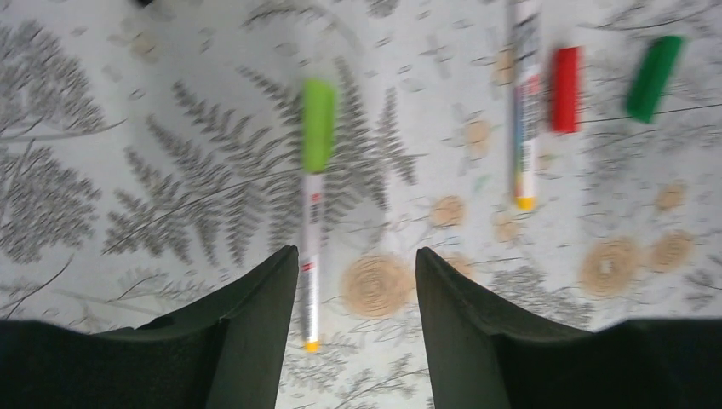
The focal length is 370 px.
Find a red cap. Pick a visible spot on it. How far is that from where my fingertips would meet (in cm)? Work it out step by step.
Where the fingertips would meet: at (356, 256), depth ≈ 14.9 cm
Red cap: at (565, 88), depth ≈ 17.7 cm
Ahead = object depth − fingertip depth = 17.7 − 14.9 = 2.8 cm
Right of the fingertips ≈ 10.1 cm
Down from the fingertips ≈ -7.8 cm
Total distance = √(ahead² + right² + down²) = √(2.8² + 10.1² + (-7.8)²) = 13.1 cm
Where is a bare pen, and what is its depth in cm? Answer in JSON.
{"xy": [524, 128], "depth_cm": 18.8}
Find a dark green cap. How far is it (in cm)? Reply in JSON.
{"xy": [653, 77], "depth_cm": 18.3}
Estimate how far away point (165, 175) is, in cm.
17.0
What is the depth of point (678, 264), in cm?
23.3
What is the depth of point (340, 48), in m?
0.165
